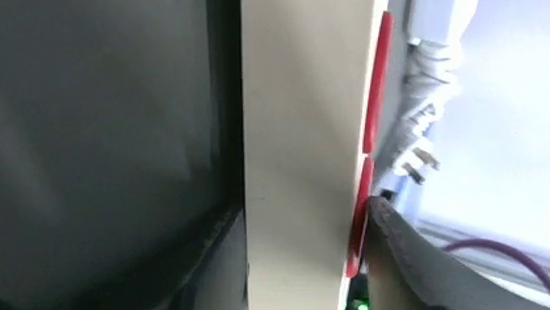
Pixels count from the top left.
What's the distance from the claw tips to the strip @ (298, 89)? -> Around 4.6 centimetres.
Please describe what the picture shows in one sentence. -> The picture shows a long beige object with red pieces along its right edge between two dark gripper fingers, with a dark surface to the left and a bundled white cable with a plug to the right.
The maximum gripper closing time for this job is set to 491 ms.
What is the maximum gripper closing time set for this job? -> The maximum gripper closing time is 491 ms.
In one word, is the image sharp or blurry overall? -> Blurry
